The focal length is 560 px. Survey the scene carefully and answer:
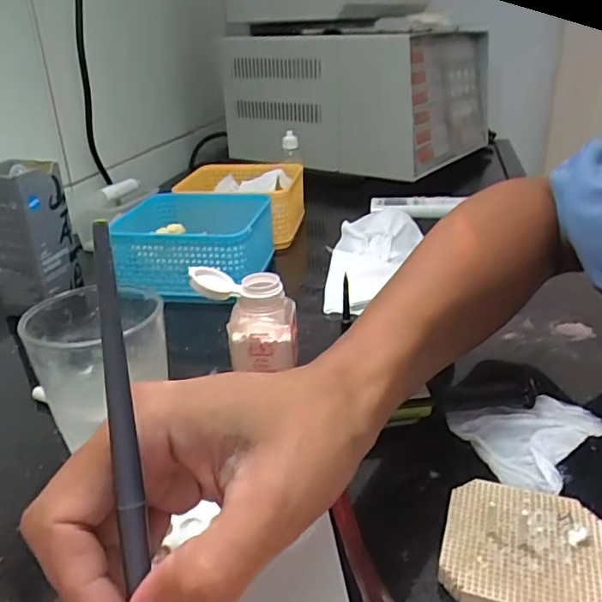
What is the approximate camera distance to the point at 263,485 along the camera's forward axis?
0.170 metres

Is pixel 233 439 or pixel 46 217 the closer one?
pixel 233 439

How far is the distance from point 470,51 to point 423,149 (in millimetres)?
253

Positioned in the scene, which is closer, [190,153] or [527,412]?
[527,412]

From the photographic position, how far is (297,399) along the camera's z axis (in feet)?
0.656

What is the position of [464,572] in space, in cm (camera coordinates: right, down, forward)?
(6.8, 11.3, 23.5)

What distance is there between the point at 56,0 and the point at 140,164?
0.344m

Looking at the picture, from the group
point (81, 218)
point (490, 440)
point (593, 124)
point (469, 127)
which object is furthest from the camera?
point (593, 124)

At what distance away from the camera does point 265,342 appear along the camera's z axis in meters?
0.367

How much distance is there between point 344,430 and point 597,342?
298 millimetres

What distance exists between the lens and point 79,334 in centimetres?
30.7

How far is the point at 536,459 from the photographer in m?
0.300

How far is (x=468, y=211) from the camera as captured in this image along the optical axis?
1.115 ft

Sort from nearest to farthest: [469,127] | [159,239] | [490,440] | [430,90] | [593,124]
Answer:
[490,440] < [159,239] < [430,90] < [469,127] < [593,124]

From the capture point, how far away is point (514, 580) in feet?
0.754

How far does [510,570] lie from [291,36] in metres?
0.782

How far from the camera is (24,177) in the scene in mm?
467

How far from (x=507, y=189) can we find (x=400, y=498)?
0.201 meters

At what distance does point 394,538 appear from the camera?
265 millimetres

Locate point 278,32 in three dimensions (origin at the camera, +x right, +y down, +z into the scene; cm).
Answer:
(-3.4, -40.4, 85.0)

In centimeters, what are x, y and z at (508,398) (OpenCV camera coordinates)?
(12.5, 5.8, 33.9)

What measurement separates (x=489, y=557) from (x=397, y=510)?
5.1 cm
